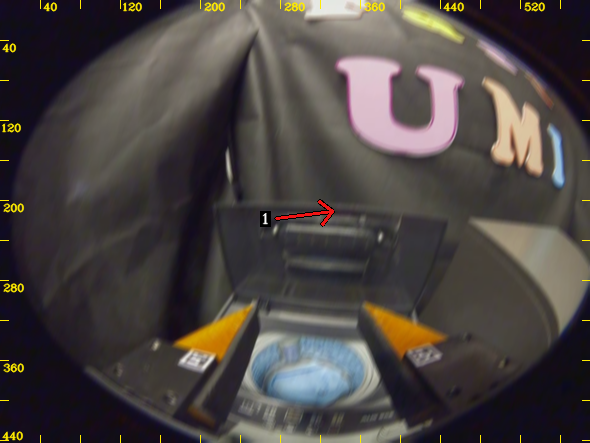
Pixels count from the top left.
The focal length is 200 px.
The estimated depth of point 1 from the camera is 25 centimetres.
